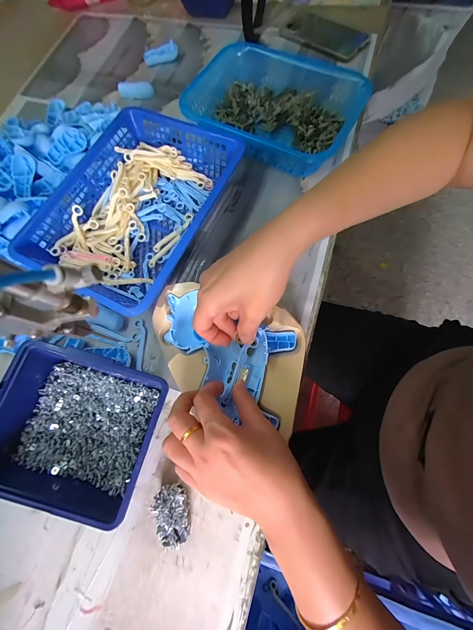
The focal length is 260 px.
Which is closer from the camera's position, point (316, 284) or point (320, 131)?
point (316, 284)

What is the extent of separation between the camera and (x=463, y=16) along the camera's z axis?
0.886m

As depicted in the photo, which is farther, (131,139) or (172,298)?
(131,139)

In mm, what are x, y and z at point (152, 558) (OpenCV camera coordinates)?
(-89, 259, 275)

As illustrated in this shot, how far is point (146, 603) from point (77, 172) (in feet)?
1.726

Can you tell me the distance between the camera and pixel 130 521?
28.8cm

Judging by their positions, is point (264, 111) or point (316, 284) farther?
point (264, 111)

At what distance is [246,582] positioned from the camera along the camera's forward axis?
0.265 meters

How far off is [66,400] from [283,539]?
0.870 feet

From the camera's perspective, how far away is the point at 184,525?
0.892ft

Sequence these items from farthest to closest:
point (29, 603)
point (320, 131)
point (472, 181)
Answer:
point (320, 131) → point (29, 603) → point (472, 181)

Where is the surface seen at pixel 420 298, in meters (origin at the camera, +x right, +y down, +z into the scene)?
(0.734, -0.065, 1.034)

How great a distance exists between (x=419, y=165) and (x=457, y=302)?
1.038m

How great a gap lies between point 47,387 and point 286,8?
0.826m

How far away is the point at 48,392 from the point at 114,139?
0.375m

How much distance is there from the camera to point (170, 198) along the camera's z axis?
0.411 m

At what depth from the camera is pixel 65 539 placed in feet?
0.945

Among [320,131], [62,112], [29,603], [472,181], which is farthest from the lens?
[62,112]

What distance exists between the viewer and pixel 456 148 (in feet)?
0.738

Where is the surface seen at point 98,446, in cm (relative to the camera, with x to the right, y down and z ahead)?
(-15.9, 15.2, 29.9)

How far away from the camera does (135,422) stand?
1.005ft

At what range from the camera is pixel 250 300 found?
0.228 meters

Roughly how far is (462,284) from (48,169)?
1.366m
